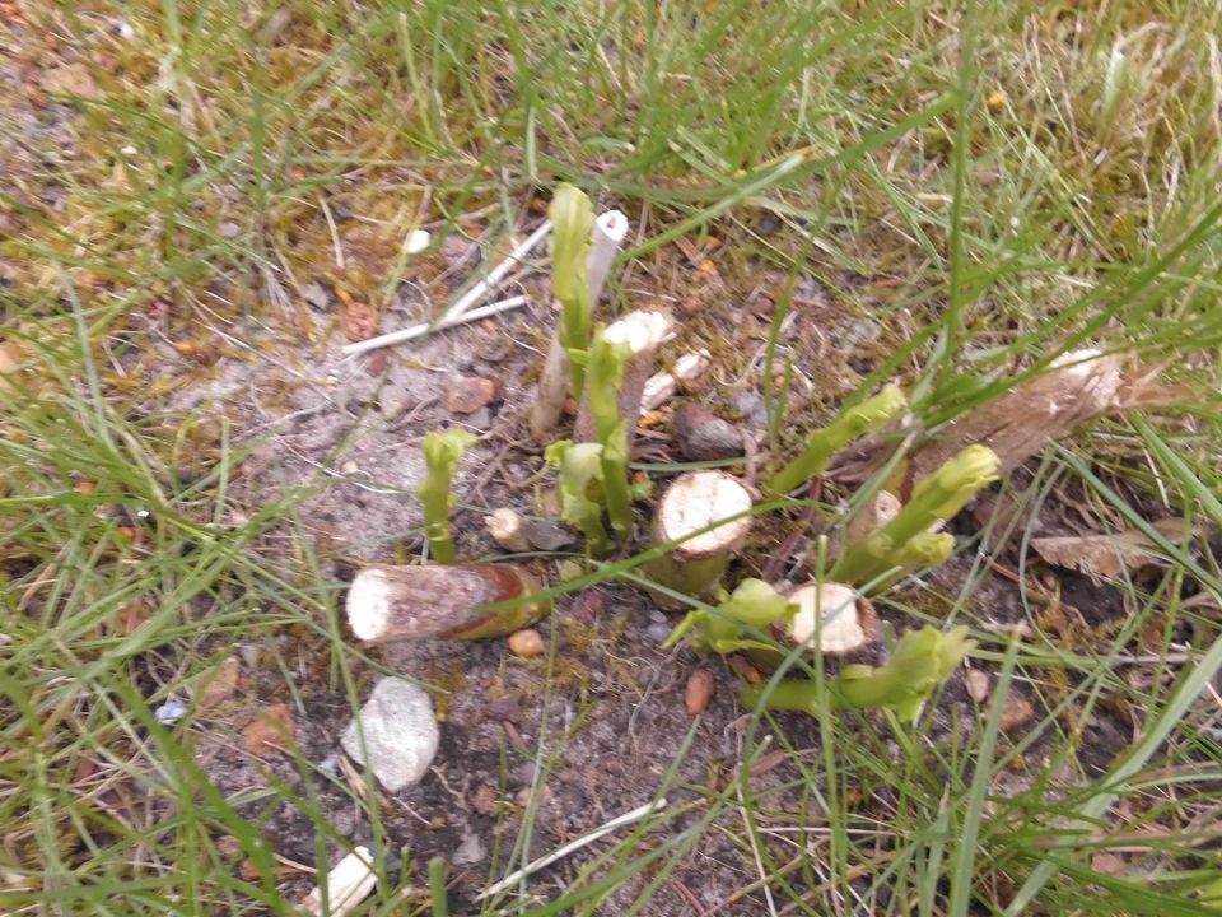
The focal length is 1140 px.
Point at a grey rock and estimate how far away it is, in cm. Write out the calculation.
Pixel: (395, 734)
Edges: (391, 791), (399, 679)
Apparent span = √((399 − 391)² + (791 − 679)²) = 112 px
Physical span ≈ 3.7 cm
Distance = focal length × physical span ÷ apparent span = 1140 × 3.7 ÷ 112 = 37.7 cm
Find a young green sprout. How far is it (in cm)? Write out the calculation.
Pixel: (882, 680)
Edges: (745, 706), (974, 645)
Apparent span = √((974 − 745)² + (706 − 645)²) = 237 px
Physical span ≈ 6.9 cm
Distance = focal length × physical span ÷ apparent span = 1140 × 6.9 ÷ 237 = 33.2 cm
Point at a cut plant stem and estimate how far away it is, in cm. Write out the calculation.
Pixel: (574, 297)
Edges: (546, 440), (587, 198)
Apparent span = √((587 − 546)² + (440 − 198)²) = 245 px
Physical span ≈ 7.8 cm
Distance = focal length × physical span ÷ apparent span = 1140 × 7.8 ÷ 245 = 36.3 cm
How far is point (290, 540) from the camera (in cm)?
39.7
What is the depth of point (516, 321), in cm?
44.8
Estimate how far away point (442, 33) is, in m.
0.464
